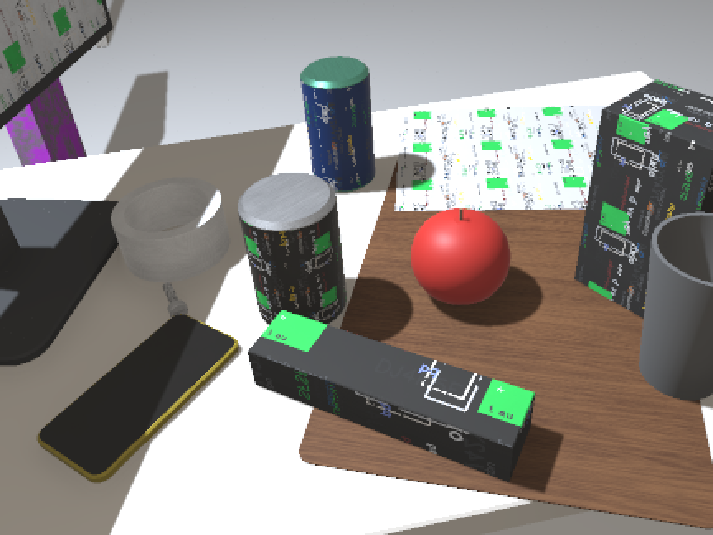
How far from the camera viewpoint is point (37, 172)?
2.573 feet

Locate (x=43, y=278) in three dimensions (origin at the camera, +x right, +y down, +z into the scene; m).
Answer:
(-0.280, 0.009, 0.618)

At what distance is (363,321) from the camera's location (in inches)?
22.06

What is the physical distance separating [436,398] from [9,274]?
0.414 m

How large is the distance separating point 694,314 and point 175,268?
409 mm

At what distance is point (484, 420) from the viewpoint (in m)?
0.433

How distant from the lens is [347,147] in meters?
0.671

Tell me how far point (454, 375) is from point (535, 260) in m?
0.185

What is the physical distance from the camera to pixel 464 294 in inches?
20.92

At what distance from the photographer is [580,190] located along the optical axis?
2.228 ft

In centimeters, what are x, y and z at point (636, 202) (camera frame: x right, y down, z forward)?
(20.0, -4.7, 49.4)

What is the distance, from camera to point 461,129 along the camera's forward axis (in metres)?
0.788

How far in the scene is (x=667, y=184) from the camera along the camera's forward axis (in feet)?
1.533

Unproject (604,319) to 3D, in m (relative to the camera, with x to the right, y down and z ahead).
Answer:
(0.194, 0.040, 0.544)

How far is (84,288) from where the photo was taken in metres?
0.608

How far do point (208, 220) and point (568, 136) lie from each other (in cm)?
40.9
